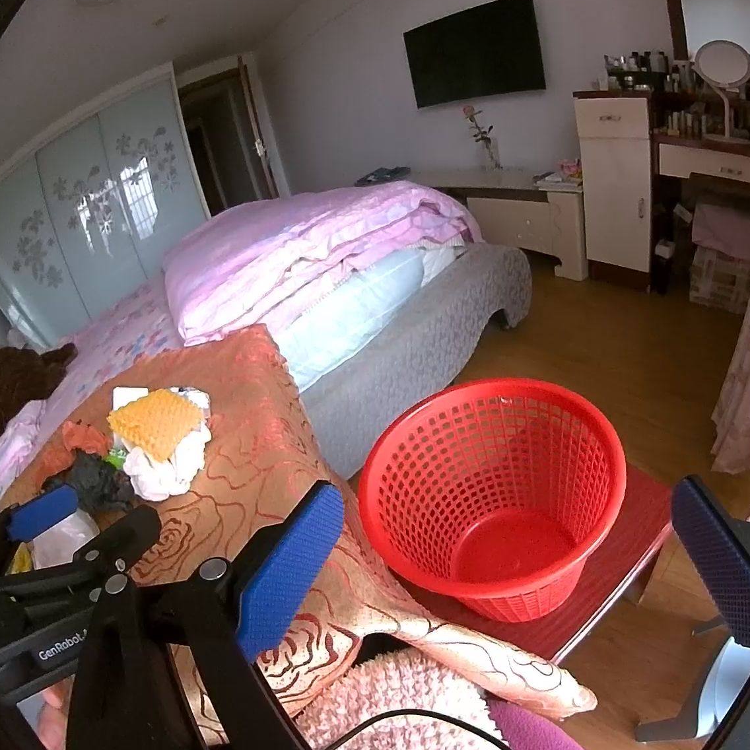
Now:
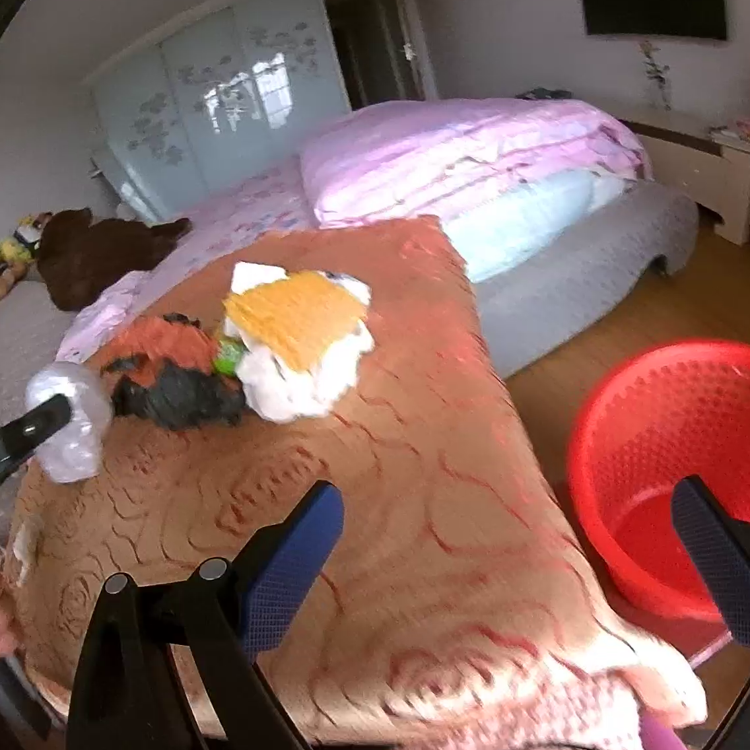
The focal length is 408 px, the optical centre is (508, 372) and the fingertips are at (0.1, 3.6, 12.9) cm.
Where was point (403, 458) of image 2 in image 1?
[234, 512]
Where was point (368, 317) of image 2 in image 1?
[209, 418]
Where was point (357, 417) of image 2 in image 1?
[206, 490]
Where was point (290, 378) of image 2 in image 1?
[157, 467]
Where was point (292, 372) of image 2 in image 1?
[157, 463]
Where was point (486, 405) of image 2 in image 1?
[285, 467]
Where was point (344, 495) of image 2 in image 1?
[202, 544]
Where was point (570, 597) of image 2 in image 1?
[336, 583]
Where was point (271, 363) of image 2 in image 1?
[143, 458]
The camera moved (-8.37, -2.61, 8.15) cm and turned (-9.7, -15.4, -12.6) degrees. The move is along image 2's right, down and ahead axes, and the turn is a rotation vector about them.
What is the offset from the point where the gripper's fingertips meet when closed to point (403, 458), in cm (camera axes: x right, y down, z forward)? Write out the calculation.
Match in image 1: (234, 512)
Lens distortion: too large to triangulate
Depth: about 20.2 cm
Right of the camera: about -5.4 cm
Down from the camera: about 4.4 cm
Offset = (right, down, depth) - fingertips = (-5.4, 4.4, 20.2) - (0.1, 3.6, 12.9) = (-5.5, 0.8, 7.3) cm
Between the fingers? no
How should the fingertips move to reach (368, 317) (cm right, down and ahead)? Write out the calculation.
Match in image 1: (209, 418)
Lens distortion: too large to triangulate
Depth: about 29.6 cm
Right of the camera: about -10.7 cm
Down from the camera: about -4.2 cm
Offset = (right, down, depth) - fingertips = (-10.7, -4.2, 29.6) - (0.1, 3.6, 12.9) = (-10.8, -7.8, 16.7) cm
Between the fingers? no
